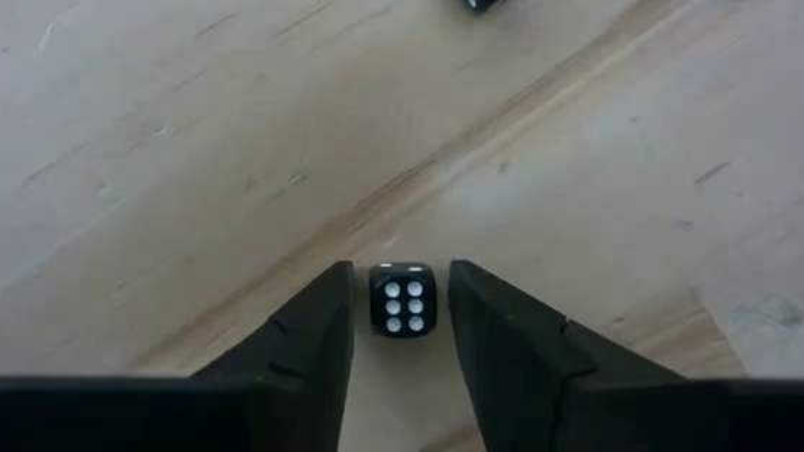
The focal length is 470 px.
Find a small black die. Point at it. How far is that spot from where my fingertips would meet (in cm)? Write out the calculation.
Where the fingertips would meet: at (405, 277), depth ≈ 11.0 cm
Small black die: at (404, 309), depth ≈ 9.7 cm
Forward = object depth − fingertip depth = 9.7 − 11.0 = -1.3 cm
Right of the fingertips ≈ -0.1 cm
Down from the fingertips ≈ 0.5 cm
Total distance = √(forward² + right² + down²) = √((-1.3)² + (-0.1)² + 0.5²) = 1.4 cm
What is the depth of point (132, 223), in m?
0.107
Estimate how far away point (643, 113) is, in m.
0.106
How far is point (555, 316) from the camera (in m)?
0.076
